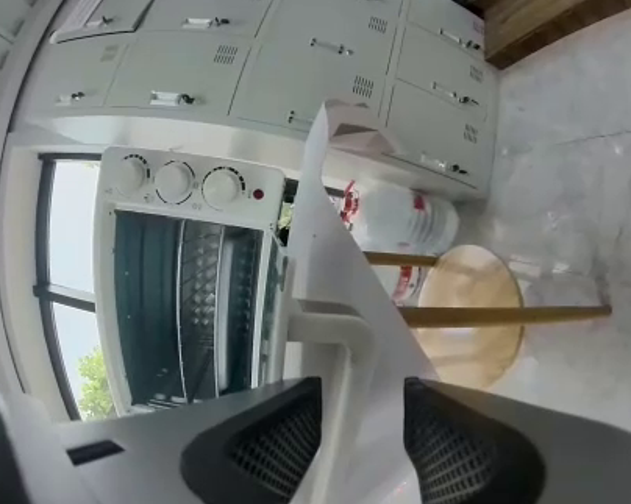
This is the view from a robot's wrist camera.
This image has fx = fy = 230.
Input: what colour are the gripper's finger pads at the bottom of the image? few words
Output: black or dark grey
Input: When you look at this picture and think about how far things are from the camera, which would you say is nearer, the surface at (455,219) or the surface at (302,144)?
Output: The surface at (302,144).
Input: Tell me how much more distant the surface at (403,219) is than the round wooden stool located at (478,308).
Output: 604 mm.
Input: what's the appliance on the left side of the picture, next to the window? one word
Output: oven
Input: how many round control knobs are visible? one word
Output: three
